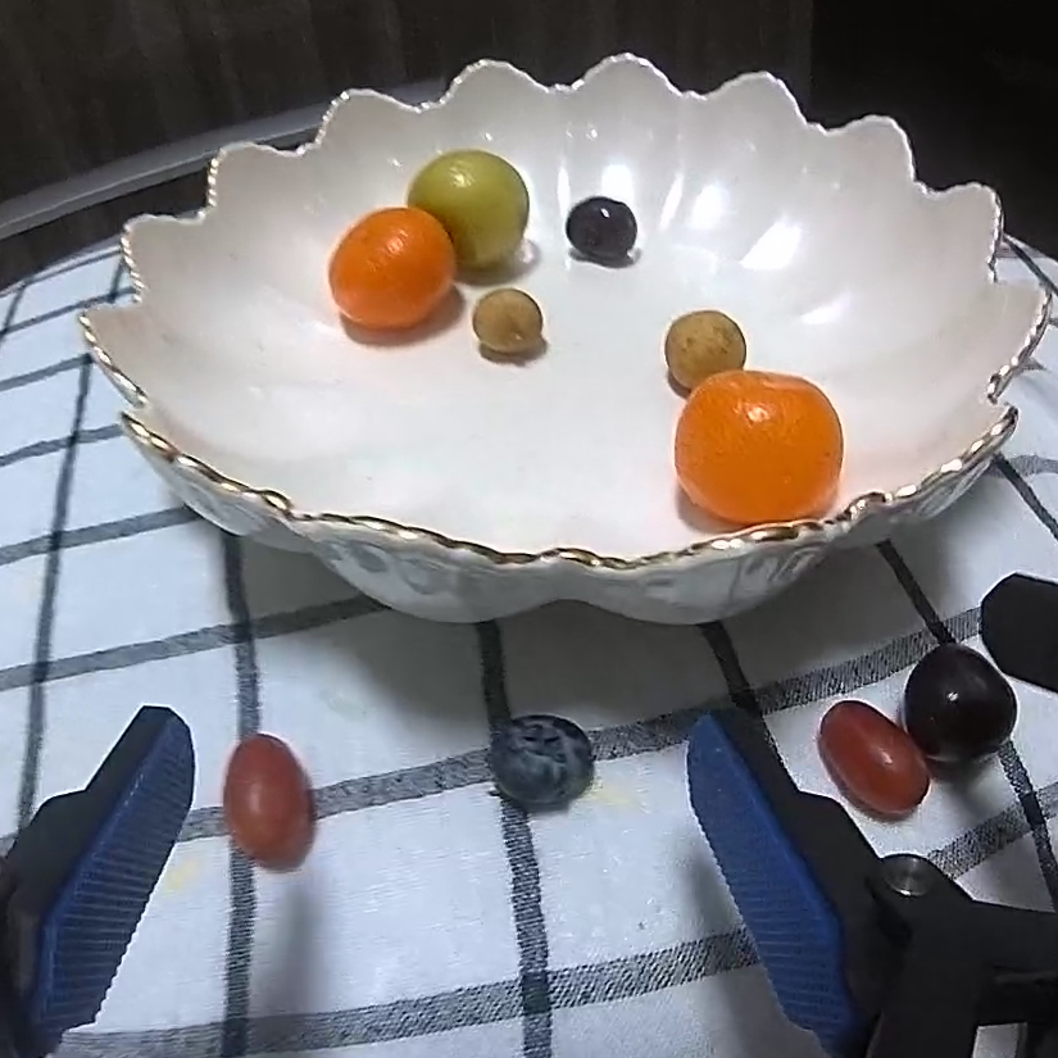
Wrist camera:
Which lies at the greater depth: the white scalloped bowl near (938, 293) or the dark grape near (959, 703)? the white scalloped bowl
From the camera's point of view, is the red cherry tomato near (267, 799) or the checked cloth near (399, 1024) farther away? the red cherry tomato
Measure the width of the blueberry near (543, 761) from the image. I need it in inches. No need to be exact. around 1 inch
